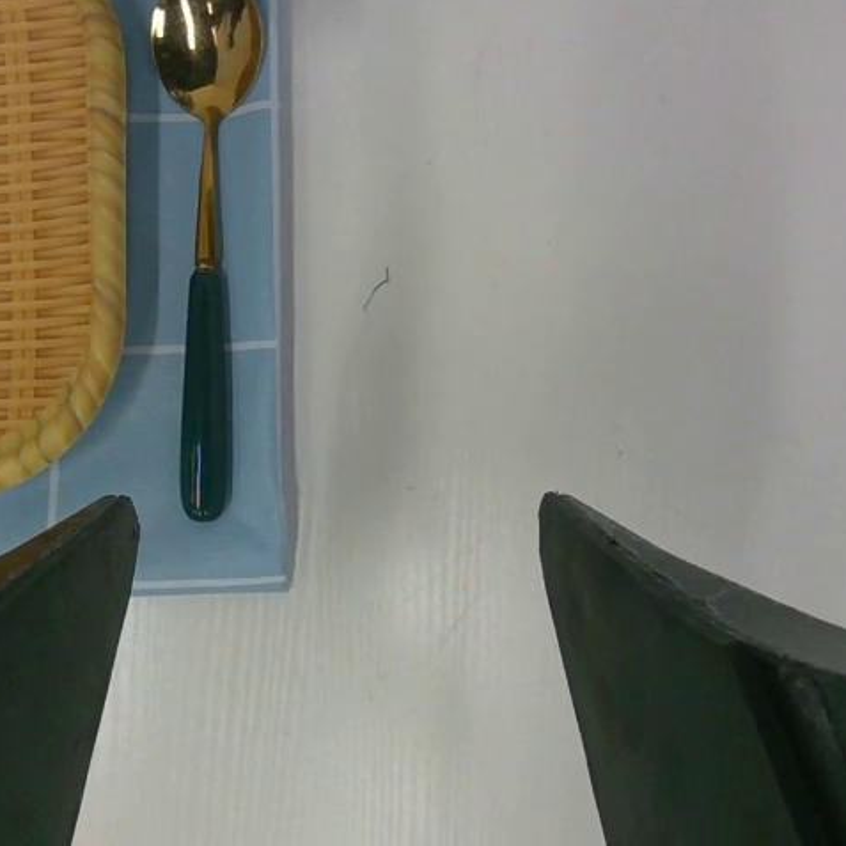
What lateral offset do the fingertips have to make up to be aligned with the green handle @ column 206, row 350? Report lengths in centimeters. 4.4 centimetres left.
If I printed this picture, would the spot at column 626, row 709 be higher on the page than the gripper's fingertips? No.
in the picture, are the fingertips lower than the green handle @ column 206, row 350 Yes.
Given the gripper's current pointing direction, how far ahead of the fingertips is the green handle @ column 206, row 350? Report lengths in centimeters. Approx. 10.1 centimetres.
